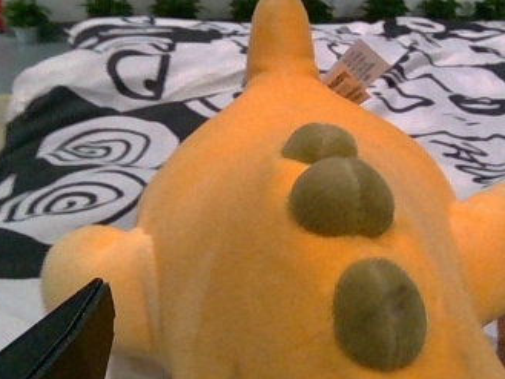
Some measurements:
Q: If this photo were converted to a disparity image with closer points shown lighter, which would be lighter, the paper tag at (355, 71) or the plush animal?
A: The plush animal.
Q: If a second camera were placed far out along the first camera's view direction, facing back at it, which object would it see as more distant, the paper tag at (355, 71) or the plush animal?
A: The plush animal.
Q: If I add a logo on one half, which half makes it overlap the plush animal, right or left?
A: Right.
